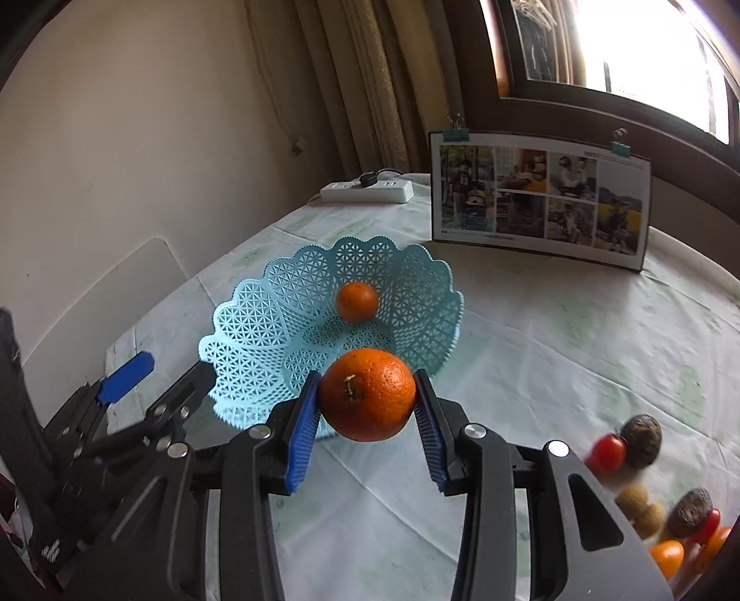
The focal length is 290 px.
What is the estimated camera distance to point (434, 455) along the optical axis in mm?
76

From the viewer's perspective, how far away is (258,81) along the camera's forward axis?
577 millimetres

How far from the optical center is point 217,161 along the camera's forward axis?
2.033 feet

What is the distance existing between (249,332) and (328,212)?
1.054ft

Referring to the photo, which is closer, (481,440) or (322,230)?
(481,440)

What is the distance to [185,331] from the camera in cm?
32.7

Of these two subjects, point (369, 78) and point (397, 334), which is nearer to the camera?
point (397, 334)

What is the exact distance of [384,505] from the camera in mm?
147

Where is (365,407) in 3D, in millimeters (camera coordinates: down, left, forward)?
(36, 1, 95)

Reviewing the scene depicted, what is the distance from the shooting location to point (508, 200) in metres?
0.291

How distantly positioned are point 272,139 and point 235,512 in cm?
87.8

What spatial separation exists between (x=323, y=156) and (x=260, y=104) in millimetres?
273

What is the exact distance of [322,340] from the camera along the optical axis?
0.860 ft

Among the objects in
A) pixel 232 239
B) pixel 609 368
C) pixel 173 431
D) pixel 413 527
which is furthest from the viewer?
pixel 232 239

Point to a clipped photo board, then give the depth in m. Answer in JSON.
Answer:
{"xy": [541, 199], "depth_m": 0.270}

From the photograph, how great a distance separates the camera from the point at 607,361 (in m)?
0.174

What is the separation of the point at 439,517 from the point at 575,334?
18.9 centimetres

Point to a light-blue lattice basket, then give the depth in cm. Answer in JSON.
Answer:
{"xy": [259, 324], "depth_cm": 26.8}

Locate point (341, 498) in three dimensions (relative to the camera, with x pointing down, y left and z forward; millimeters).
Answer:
(127, 18, 155)
